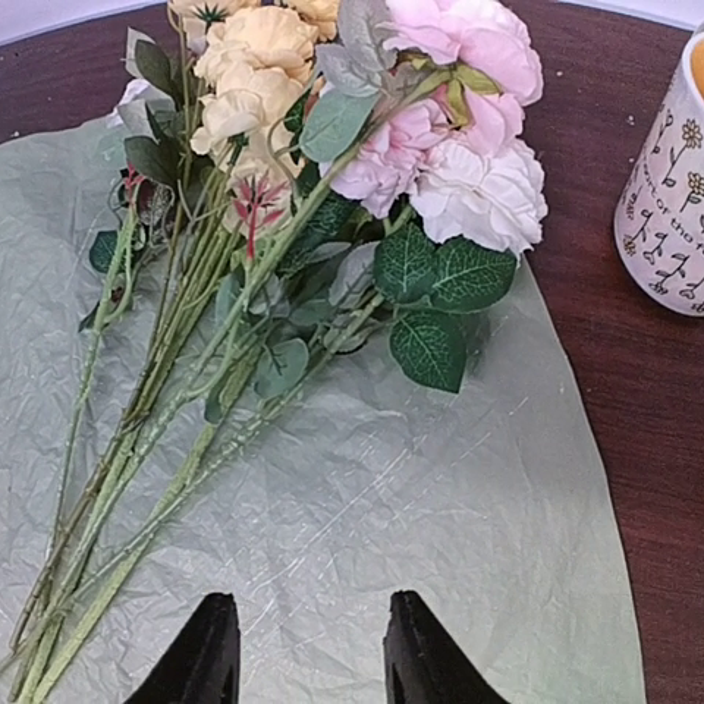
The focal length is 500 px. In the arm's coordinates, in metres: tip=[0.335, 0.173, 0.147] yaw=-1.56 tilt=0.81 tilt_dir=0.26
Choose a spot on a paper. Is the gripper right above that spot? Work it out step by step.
Paper: pixel (467, 499)
Where the gripper would land: (384, 565)
Gap right in the picture ≈ 0.040 m
Gap up in the picture ≈ 0.029 m
Picture right, in the arm's axes = (cos(yaw), sin(yaw)) = (cos(-1.56), sin(-1.56)) = (0.011, -1.000)
Picture up, in the arm's axes = (-sin(yaw), cos(yaw)) = (1.000, 0.011)
Move = gap right × picture right + gap up × picture up = 0.040 × (0.011, -1.000) + 0.029 × (1.000, 0.011) = (0.029, -0.040) m
Target = tip + move = (0.335, 0.173) + (0.029, -0.040) = (0.364, 0.133) m
Distance to move = √(0.029² + (-0.040)²) = 0.049 m
Lined up (within 0.02 m)? 0.049 ≥ 0.02, so no
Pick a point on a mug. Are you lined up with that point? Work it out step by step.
Mug: pixel (693, 206)
Where the gripper would land: (384, 565)
Gap right in the picture ≈ 0.144 m
Gap up in the picture ≈ 0.121 m
Picture right, in the arm's axes = (cos(yaw), sin(yaw)) = (cos(-1.56), sin(-1.56)) = (0.011, -1.000)
Picture up, in the arm's axes = (-sin(yaw), cos(yaw)) = (1.000, 0.011)
Move = gap right × picture right + gap up × picture up = 0.144 × (0.011, -1.000) + 0.121 × (1.000, 0.011) = (0.123, -0.143) m
Target = tip + move = (0.335, 0.173) + (0.123, -0.143) = (0.458, 0.030) m
Distance to move = √(0.123² + (-0.143)²) = 0.189 m
Lined up (within 0.02 m)? 0.189 ≥ 0.02, so no
